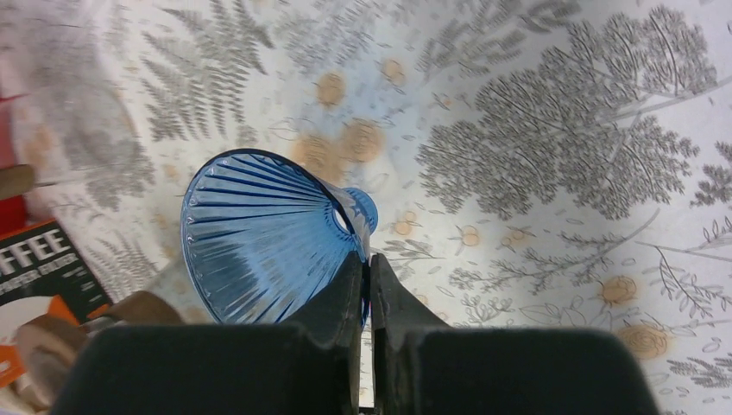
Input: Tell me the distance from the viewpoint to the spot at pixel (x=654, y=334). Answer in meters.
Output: About 0.228m.
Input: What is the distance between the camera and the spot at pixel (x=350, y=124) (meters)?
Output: Looks like 0.252m.
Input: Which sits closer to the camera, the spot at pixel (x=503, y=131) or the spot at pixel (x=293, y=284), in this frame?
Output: The spot at pixel (x=293, y=284), I think.
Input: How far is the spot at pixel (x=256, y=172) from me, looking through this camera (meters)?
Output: I'd say 0.160m.
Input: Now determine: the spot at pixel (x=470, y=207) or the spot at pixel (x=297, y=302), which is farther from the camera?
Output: The spot at pixel (x=470, y=207) is further.
